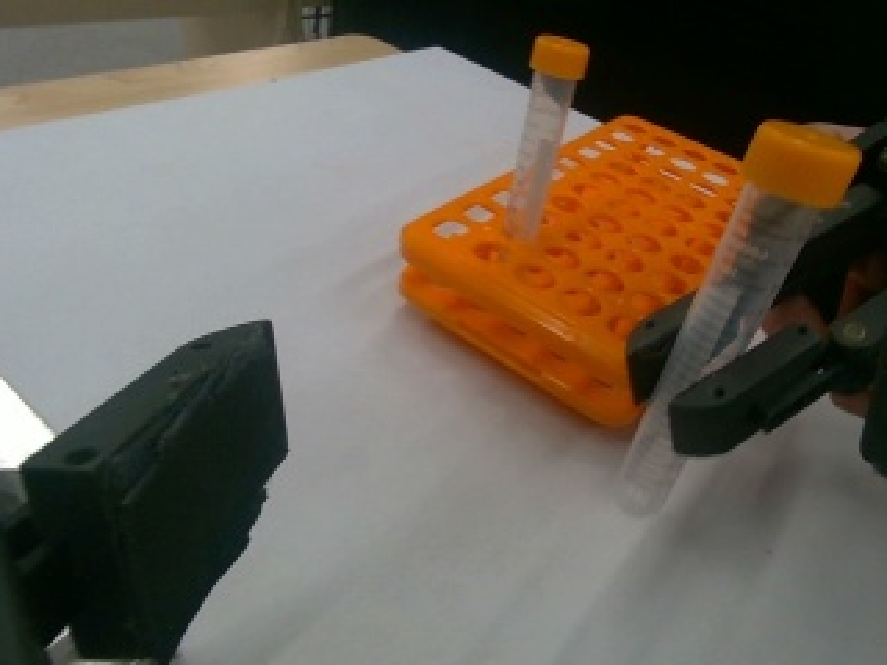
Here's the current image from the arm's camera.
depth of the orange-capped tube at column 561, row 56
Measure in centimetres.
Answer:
approximately 22.4 cm
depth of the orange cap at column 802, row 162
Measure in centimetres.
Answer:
approximately 11.8 cm
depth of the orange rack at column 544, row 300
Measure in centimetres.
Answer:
approximately 24.1 cm
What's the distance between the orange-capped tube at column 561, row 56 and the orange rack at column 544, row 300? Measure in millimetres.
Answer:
approximately 92 mm
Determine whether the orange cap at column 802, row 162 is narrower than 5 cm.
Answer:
yes
